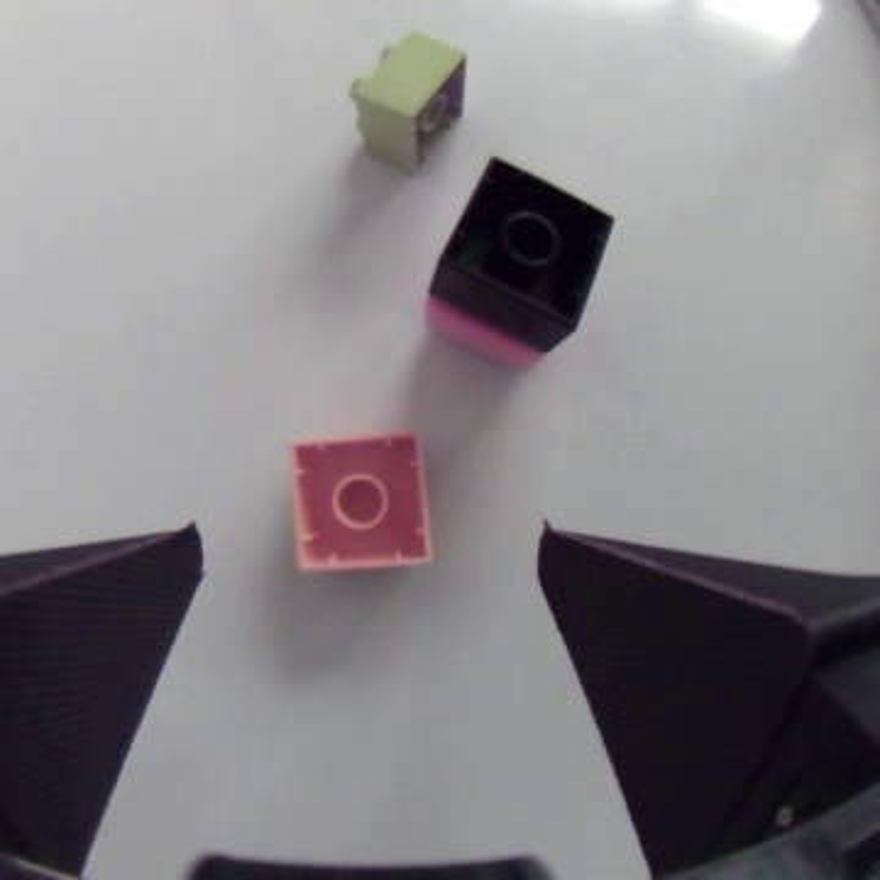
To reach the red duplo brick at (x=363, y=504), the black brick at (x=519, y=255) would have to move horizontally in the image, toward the left.
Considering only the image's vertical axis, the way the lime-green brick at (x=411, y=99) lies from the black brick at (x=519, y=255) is up.
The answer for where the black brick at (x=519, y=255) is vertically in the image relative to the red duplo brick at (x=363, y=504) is up.
